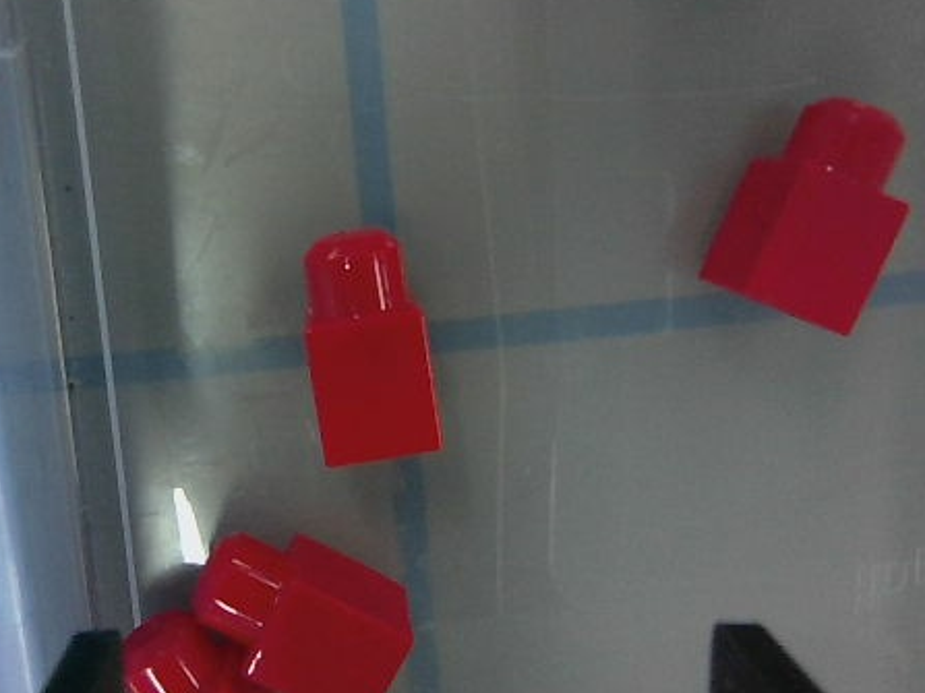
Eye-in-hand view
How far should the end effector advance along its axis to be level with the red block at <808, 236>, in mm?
91 mm.
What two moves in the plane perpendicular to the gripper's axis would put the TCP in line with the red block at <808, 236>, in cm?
Right 10.6 cm, then up 6.5 cm.
